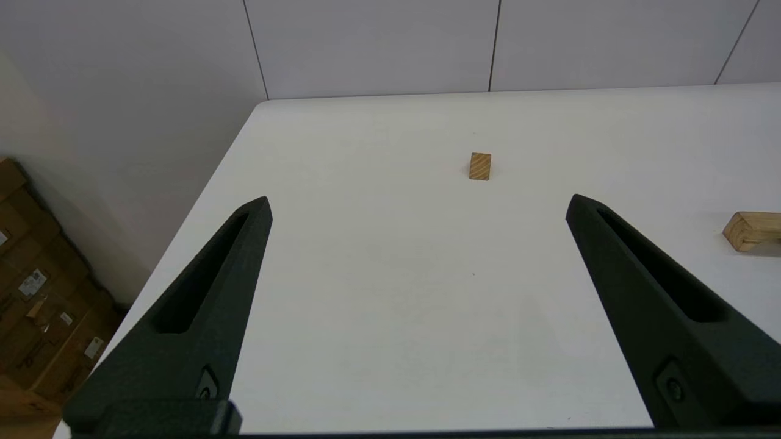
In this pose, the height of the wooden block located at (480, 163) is two centimetres.
